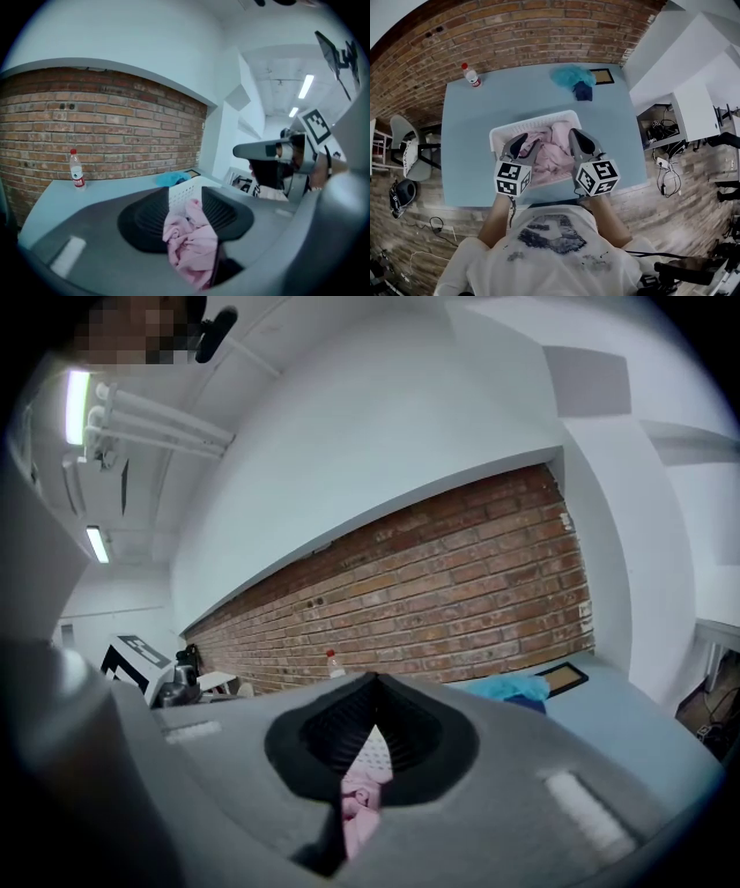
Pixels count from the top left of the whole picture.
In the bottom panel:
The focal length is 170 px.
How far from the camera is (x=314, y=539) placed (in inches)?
25.20

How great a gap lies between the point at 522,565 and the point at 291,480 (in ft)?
3.219

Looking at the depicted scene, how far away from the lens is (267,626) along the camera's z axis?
101.8 centimetres

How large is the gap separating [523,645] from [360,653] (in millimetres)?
629

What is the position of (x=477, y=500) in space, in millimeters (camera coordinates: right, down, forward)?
(356, -294, 514)

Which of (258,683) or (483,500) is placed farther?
(258,683)

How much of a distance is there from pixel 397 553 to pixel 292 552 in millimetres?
437

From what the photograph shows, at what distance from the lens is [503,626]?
1.645 feet

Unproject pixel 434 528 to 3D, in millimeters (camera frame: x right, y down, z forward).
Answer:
(216, -209, 582)

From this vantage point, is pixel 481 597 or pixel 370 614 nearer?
pixel 481 597

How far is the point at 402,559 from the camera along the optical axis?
0.639m

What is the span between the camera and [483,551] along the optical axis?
519 millimetres

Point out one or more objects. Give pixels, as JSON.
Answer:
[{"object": "laundry", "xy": [358, 811]}]

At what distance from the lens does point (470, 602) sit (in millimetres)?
545

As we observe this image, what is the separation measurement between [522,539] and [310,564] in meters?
0.878

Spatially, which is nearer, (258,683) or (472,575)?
(472,575)

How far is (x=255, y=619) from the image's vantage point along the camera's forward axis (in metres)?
1.080

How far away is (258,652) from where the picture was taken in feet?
3.584
